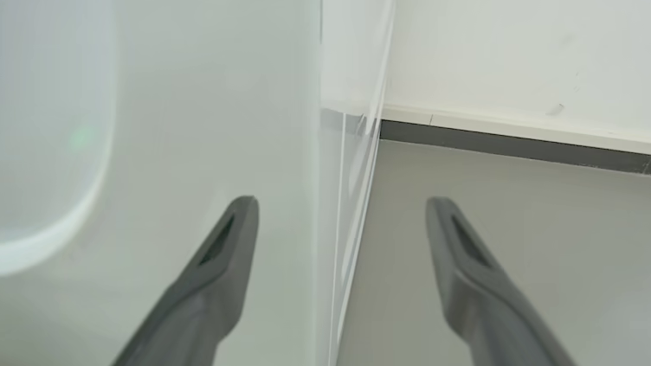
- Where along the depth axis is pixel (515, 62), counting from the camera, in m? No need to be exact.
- In this image, the depth of pixel (515, 62) is roughly 0.71 m.
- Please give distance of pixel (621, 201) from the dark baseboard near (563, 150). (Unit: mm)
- Going straight from pixel (621, 201) to the dark baseboard near (563, 150) covers 131 mm.
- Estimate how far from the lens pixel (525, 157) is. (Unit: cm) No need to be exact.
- Relative to the camera, pixel (525, 157) sits at a depth of 81 cm.
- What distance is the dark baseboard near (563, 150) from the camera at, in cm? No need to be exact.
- Seen from the camera, the dark baseboard near (563, 150) lies at a depth of 78 cm.
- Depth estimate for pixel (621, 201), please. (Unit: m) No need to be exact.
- Pixel (621, 201) is at a depth of 0.72 m.
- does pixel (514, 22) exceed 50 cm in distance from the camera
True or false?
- true
